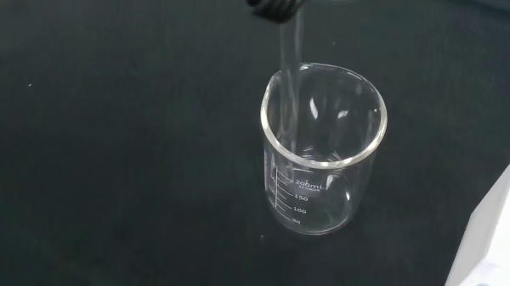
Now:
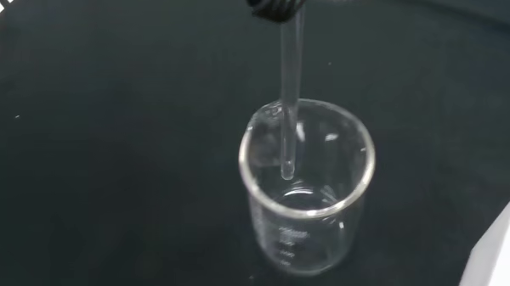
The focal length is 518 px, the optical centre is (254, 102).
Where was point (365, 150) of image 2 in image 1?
[378, 110]
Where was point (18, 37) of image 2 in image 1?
[29, 12]
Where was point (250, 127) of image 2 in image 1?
[269, 88]
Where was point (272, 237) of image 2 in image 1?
[285, 194]
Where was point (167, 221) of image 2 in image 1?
[179, 185]
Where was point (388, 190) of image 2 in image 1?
[391, 159]
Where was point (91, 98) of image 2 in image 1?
[103, 70]
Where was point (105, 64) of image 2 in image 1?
[116, 38]
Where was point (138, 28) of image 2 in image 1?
[147, 5]
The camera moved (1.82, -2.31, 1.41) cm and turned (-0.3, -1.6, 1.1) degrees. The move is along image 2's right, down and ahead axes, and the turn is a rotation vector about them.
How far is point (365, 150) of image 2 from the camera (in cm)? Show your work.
Match in image 1: (378, 110)
Lens distortion: small
With the camera's turn undone = (378, 110) rotated by (0.3, 1.6, -1.1) degrees = (393, 105)
Shift in y = 105 - 150 = -45 px
Pixels from centre = 105 - 102 = 3 px
Depth = (focal length × move down - pixels from centre × move ahead) / shift = (518 × (-2.31) - 3 × 1.41) / (-45) = (-1196.58 - 4.23) / (-45) = -1200.81 / (-45) = 26.7 cm
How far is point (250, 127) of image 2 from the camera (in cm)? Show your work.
Match in image 1: (269, 88)
Lens distortion: small
With the camera's turn undone = (269, 88) rotated by (0.3, 1.6, -1.1) degrees = (283, 85)
Shift in y = 85 - 127 = -42 px
Pixels from centre = 85 - 102 = -17 px
Depth = (focal length × move down - pixels from centre × move ahead) / shift = (518 × (-2.31) - (-17) × 1.41) / (-42) = (-1196.58 - (-23.97)) / (-42) = -1172.61 / (-42) = 27.9 cm
